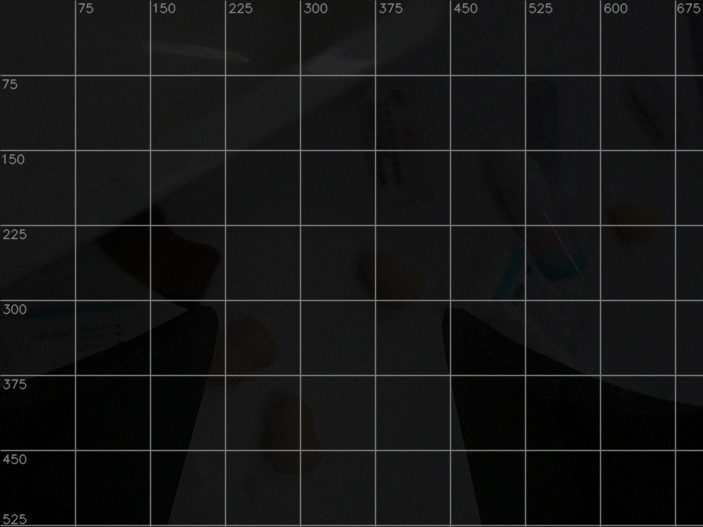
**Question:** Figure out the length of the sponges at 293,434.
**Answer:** My estimate is 55 mm.

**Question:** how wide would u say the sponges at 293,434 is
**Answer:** Around 35 mm across.

